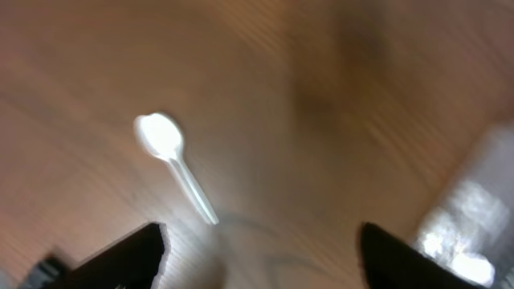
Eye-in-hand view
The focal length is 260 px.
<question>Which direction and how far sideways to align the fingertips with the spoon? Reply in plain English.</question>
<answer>13.5 cm to the left or so.</answer>
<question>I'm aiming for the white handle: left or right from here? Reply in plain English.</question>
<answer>I'm going with left.</answer>
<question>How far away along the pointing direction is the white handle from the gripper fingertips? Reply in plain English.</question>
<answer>Still 21.9 cm.</answer>
